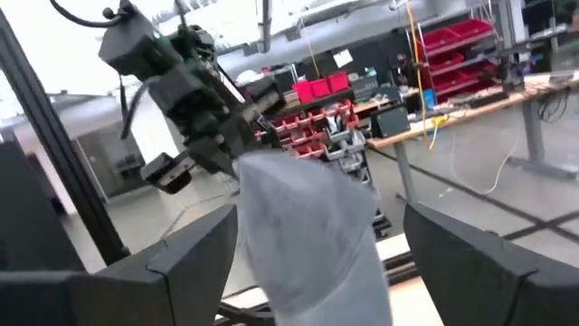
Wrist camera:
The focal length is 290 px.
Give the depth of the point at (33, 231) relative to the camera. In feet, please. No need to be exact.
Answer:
7 feet.
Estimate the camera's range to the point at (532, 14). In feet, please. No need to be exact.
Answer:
14 feet.
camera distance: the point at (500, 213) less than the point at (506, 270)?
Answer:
No.
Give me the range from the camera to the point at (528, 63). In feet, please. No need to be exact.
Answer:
13 feet.
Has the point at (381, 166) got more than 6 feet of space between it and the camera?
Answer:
Yes.
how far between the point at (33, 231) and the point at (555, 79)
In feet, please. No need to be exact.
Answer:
14 feet.
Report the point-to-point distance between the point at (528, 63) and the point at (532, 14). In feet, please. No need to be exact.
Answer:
3 feet.
